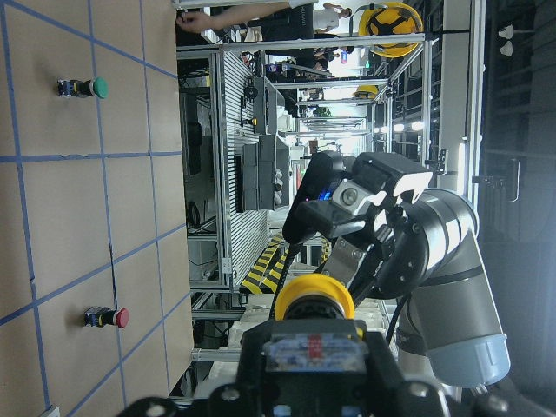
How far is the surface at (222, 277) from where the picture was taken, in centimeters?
about 210.8 centimeters
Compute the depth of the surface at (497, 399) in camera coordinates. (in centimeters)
about 10.2 centimeters
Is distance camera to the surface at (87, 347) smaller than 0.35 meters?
no
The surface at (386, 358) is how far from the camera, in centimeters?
about 13.3 centimeters
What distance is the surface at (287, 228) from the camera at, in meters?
about 0.348 meters
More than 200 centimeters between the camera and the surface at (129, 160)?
no
